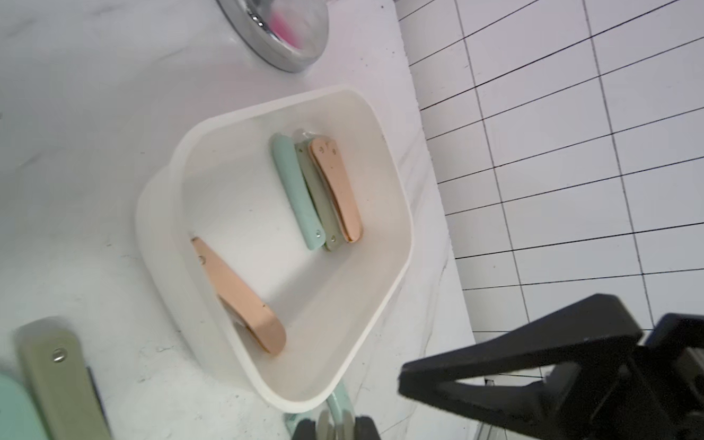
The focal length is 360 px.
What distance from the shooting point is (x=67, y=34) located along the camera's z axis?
0.605 ft

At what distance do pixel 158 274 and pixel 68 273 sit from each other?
4.1 cm

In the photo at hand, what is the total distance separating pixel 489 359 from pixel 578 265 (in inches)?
23.16

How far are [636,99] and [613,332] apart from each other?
1.885 ft

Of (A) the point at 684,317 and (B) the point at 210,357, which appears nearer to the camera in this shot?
(A) the point at 684,317

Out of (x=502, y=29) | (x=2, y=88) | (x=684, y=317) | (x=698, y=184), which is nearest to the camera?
(x=684, y=317)

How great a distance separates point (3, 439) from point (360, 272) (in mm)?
260

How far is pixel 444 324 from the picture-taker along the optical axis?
0.569 meters

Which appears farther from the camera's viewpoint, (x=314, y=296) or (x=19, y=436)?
(x=314, y=296)

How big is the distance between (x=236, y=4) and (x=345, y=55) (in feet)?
0.641

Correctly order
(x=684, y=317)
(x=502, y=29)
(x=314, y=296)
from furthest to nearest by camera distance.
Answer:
(x=502, y=29) > (x=314, y=296) > (x=684, y=317)

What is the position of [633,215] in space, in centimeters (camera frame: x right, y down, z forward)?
(41.9, -0.5, 57.8)

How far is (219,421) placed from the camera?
0.216 m

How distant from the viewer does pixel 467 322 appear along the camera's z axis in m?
0.663

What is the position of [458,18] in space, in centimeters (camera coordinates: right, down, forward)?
(18.3, -32.9, 65.4)

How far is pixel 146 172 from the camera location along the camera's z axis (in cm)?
20.7

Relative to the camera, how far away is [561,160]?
0.613 metres

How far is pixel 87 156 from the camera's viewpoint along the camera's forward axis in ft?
0.594

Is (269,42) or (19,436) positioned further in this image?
(269,42)

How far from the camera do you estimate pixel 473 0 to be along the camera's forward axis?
640mm

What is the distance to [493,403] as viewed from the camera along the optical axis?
5.77 inches

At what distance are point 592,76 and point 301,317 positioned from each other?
1.868 ft

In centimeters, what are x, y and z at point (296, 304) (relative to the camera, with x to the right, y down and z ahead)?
(-4.7, 6.6, 29.0)
